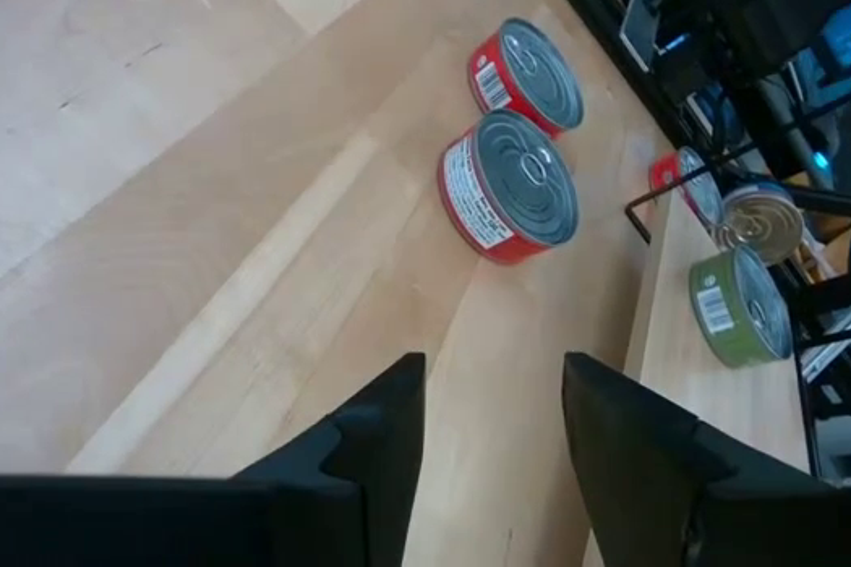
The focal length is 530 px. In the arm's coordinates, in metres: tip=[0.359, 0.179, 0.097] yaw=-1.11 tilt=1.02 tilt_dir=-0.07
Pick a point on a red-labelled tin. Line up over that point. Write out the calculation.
Red-labelled tin: at (521, 75)
Where the gripper would land: (280, 447)
Gap right in the picture ≈ 0.113 m
Gap up in the picture ≈ 0.244 m
Picture right, in the arm's axes = (cos(yaw), sin(yaw)) = (cos(-1.11), sin(-1.11)) = (0.445, -0.896)
Picture up, in the arm's axes = (-sin(yaw), cos(yaw)) = (0.896, 0.445)
Move = gap right × picture right + gap up × picture up = 0.113 × (0.445, -0.896) + 0.244 × (0.896, 0.445) = (0.269, 0.007) m
Target = tip + move = (0.359, 0.179) + (0.269, 0.007) = (0.628, 0.186) m
Length of the move = √(0.269² + 0.007²) = 0.269 m
Lined up already (within 0.02 m)? 0.269 ≥ 0.02, so no
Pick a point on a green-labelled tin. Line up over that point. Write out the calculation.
Green-labelled tin: at (736, 300)
Where the gripper would land: (280, 447)
Gap right in the picture ≈ 0.264 m
Gap up in the picture ≈ 0.112 m
Picture right, in the arm's axes = (cos(yaw), sin(yaw)) = (cos(-1.11), sin(-1.11)) = (0.445, -0.896)
Picture up, in the arm's axes = (-sin(yaw), cos(yaw)) = (0.896, 0.445)
Move = gap right × picture right + gap up × picture up = 0.264 × (0.445, -0.896) + 0.112 × (0.896, 0.445) = (0.218, -0.187) m
Target = tip + move = (0.359, 0.179) + (0.218, -0.187) = (0.577, -0.008) m
Length of the move = √(0.218² + (-0.187)²) = 0.287 m
Lined up already (within 0.02 m)? 0.287 ≥ 0.02, so no
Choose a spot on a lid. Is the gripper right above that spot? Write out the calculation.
Lid: at (524, 170)
Where the gripper would land: (280, 447)
Gap right in the picture ≈ 0.109 m
Gap up in the picture ≈ 0.163 m
Picture right, in the arm's axes = (cos(yaw), sin(yaw)) = (cos(-1.11), sin(-1.11)) = (0.445, -0.896)
Picture up, in the arm's axes = (-sin(yaw), cos(yaw)) = (0.896, 0.445)
Move = gap right × picture right + gap up × picture up = 0.109 × (0.445, -0.896) + 0.163 × (0.896, 0.445) = (0.195, -0.025) m
Target = tip + move = (0.359, 0.179) + (0.195, -0.025) = (0.554, 0.154) m
Length of the move = √(0.195² + (-0.025)²) = 0.197 m
Lined up (within 0.02 m)? 0.197 ≥ 0.02, so no
